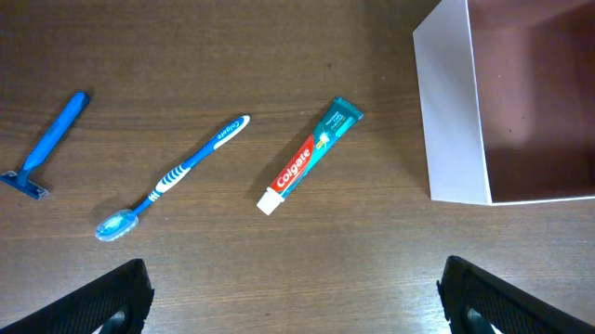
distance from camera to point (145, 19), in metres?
0.319 metres, roughly.
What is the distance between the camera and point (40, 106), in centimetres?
Its depth is about 30.6 centimetres.
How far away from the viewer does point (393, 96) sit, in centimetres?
Roughly 33.3 centimetres from the viewpoint.
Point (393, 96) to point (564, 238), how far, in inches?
Best guess: 9.9 inches.
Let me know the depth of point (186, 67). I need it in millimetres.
Maybe 319 millimetres.
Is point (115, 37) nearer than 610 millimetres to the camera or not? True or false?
True
